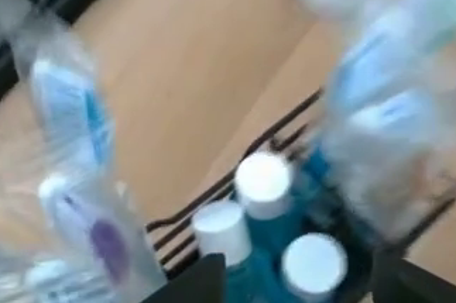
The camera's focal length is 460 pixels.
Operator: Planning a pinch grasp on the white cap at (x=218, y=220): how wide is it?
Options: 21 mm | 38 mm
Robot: 21 mm
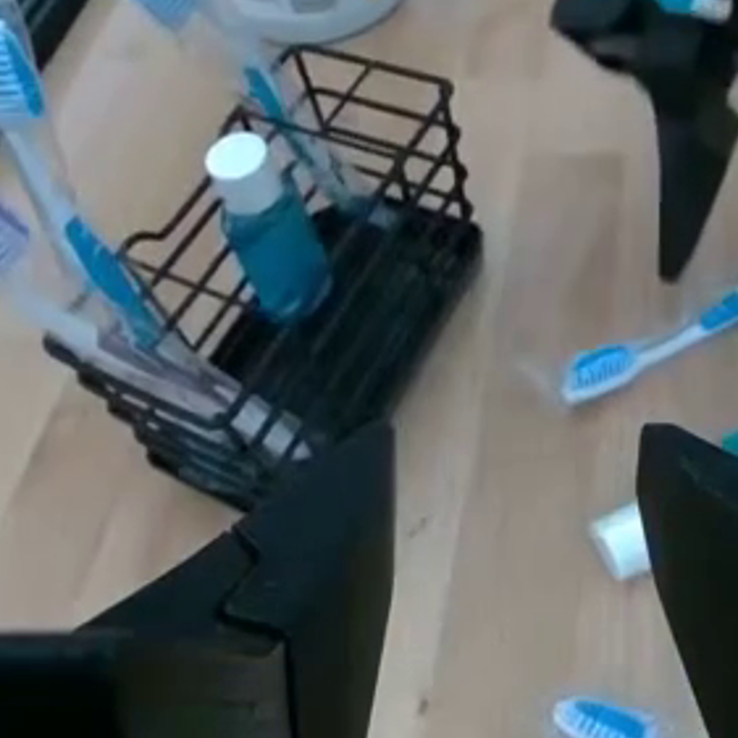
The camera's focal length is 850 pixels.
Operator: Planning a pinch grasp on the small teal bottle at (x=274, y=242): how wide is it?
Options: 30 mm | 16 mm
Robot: 30 mm
